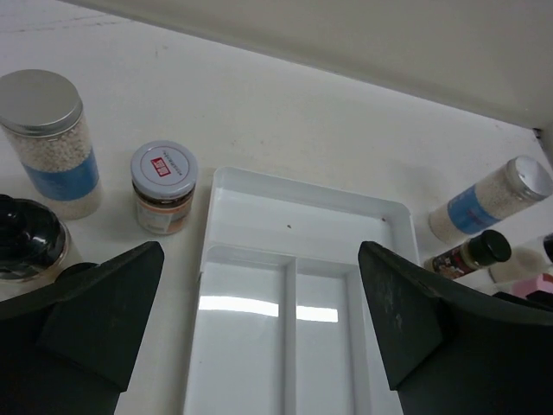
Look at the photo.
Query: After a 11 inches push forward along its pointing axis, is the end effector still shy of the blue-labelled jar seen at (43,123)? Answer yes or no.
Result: No
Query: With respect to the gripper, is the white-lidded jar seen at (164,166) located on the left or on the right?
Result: The white-lidded jar seen at (164,166)? left.
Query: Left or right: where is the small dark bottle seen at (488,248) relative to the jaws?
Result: Right, I think.
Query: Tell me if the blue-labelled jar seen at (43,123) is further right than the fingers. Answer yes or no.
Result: No
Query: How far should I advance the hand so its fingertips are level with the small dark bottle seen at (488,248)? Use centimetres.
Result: Roughly 13 centimetres.
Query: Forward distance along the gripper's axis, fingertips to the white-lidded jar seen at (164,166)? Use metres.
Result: The white-lidded jar seen at (164,166): 0.15 metres.
